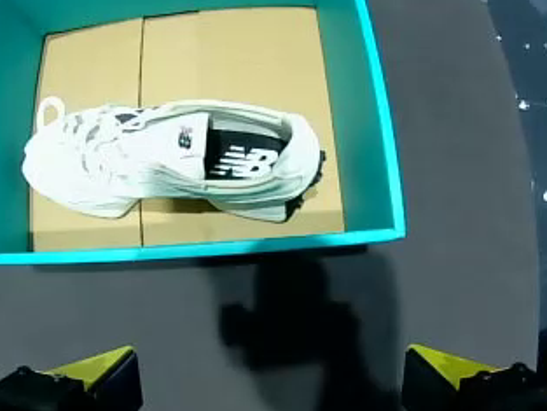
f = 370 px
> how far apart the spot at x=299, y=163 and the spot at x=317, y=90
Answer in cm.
15.8 centimetres
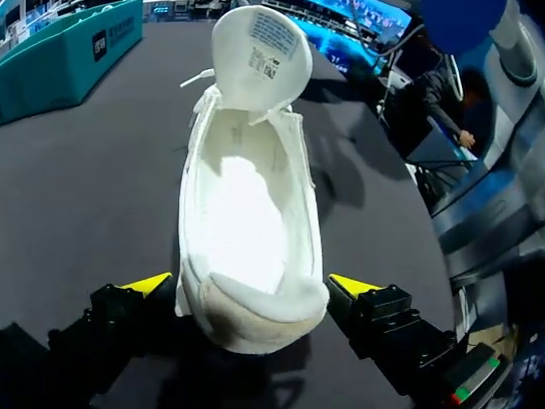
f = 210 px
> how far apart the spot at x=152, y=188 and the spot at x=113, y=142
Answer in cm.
9.5 centimetres
